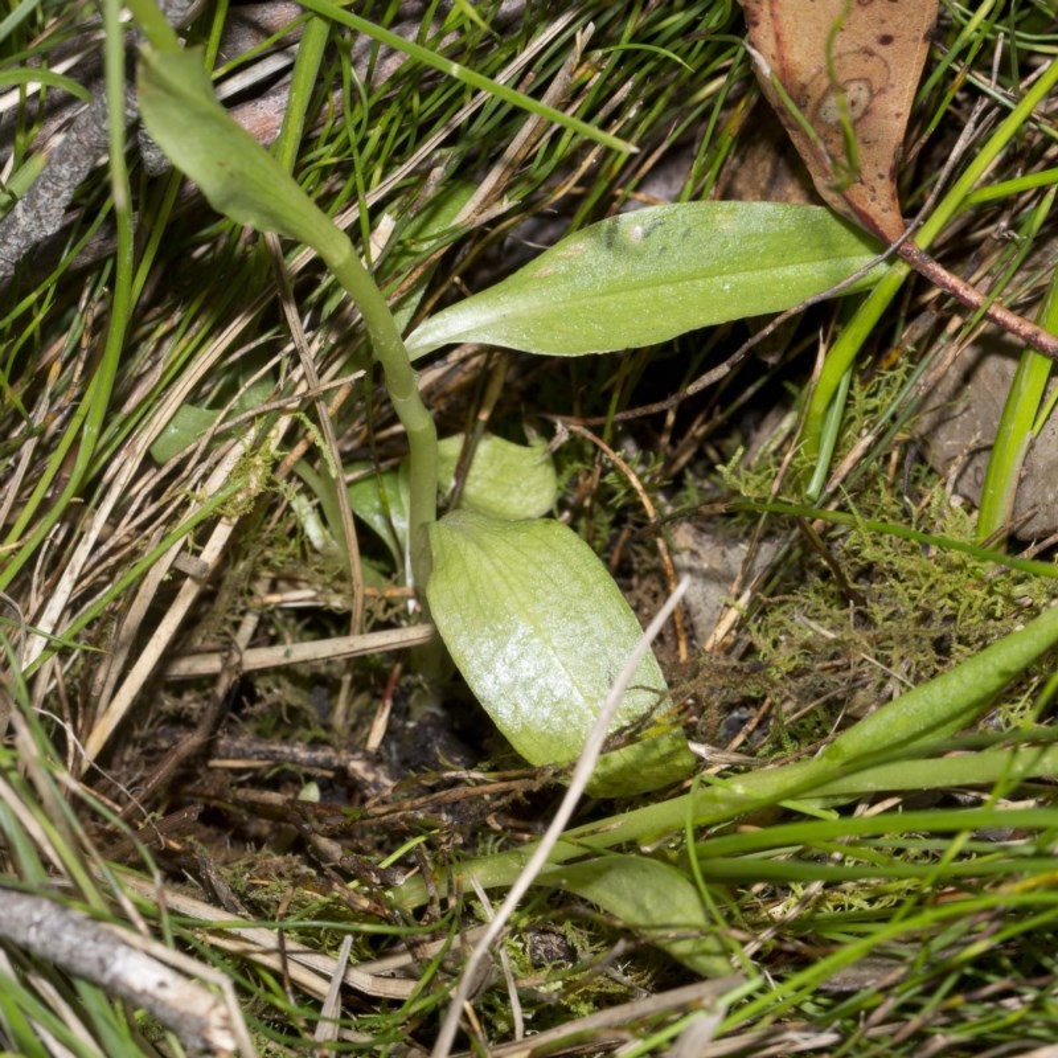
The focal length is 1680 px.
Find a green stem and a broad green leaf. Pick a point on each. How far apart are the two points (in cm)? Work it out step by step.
Green stem: pixel (400, 401), depth ≈ 12.9 cm
Broad green leaf: pixel (657, 278), depth ≈ 13.2 cm
Offset in the image plane ≈ 2.2 cm
Depth offset = 13.2 - 12.9 = 0.3 cm
Total distance = sqrt(offset in the image plane^2 + depth offset^2) = sqrt(2.2^2 + 0.3^2) = 2.2 cm
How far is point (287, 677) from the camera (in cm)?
15.3
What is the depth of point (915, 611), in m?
0.135
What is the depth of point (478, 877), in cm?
12.5
